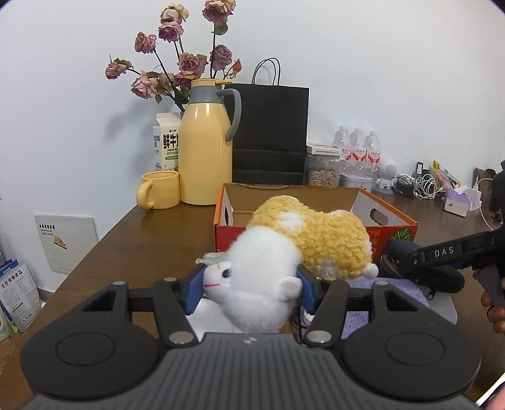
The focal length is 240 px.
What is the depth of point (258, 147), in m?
0.68
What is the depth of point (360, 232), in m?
0.16
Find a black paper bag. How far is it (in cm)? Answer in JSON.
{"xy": [271, 132], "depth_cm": 66.8}
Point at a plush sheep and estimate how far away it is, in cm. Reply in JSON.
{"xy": [315, 233], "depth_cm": 15.5}
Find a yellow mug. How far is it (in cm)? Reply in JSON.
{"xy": [159, 189], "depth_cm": 52.3}
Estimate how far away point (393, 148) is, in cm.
79.9
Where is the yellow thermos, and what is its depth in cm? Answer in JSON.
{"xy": [205, 151], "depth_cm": 53.0}
